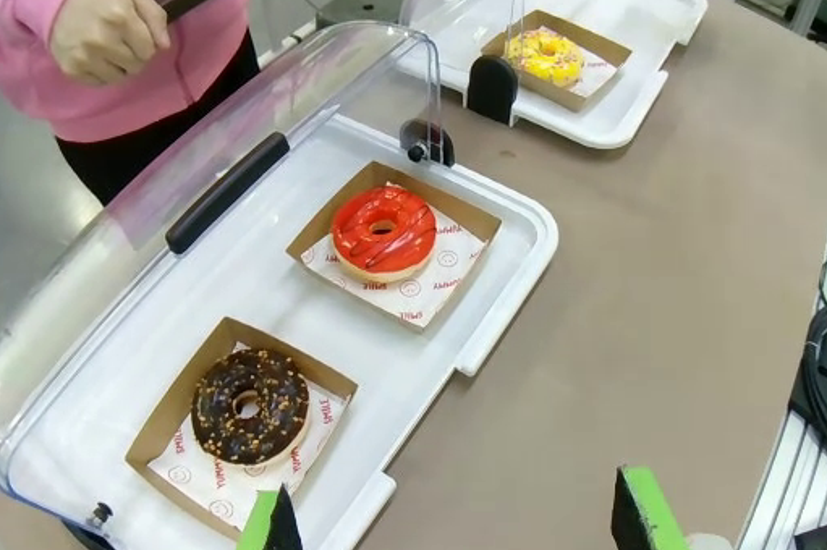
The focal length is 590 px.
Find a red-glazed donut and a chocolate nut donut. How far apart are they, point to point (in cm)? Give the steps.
Red-glazed donut: pixel (384, 228), depth ≈ 50.2 cm
Chocolate nut donut: pixel (251, 400), depth ≈ 41.9 cm
Offset across the image ≈ 16.6 cm
Depth offset = 50.2 − 41.9 = 8.3 cm
Straight-line distance = √(offset across the image² + depth offset²) = √(16.6² + 8.3²) = 18.6 cm
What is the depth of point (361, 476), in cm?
41.3
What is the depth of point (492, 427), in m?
0.447
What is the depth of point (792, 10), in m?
2.274
